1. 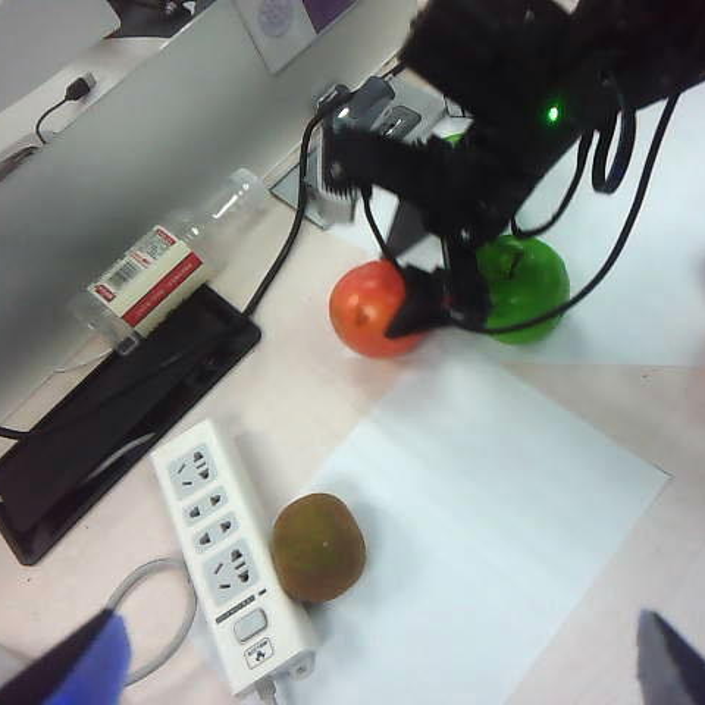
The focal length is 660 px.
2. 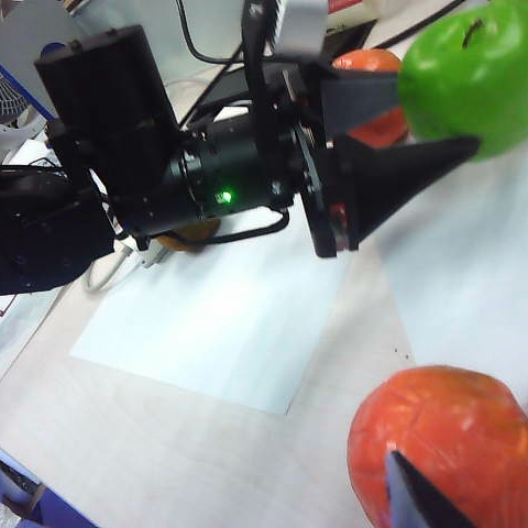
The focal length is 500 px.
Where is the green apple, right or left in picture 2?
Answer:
Right.
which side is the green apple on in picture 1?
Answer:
Right.
